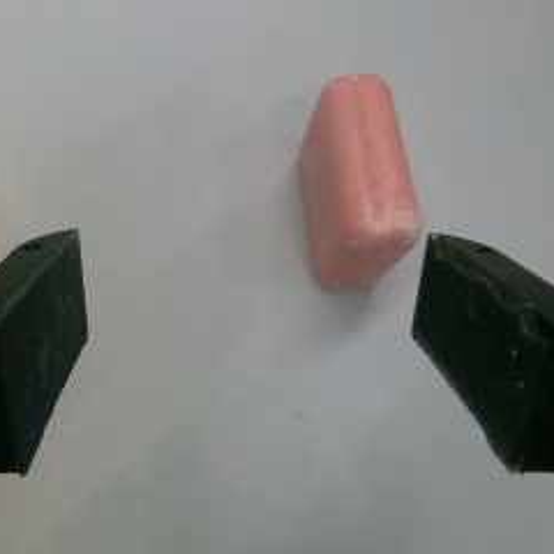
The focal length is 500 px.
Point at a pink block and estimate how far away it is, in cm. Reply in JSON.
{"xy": [356, 178], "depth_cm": 18.3}
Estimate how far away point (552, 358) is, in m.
0.07
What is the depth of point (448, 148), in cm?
25.5
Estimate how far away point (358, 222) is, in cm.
17.7
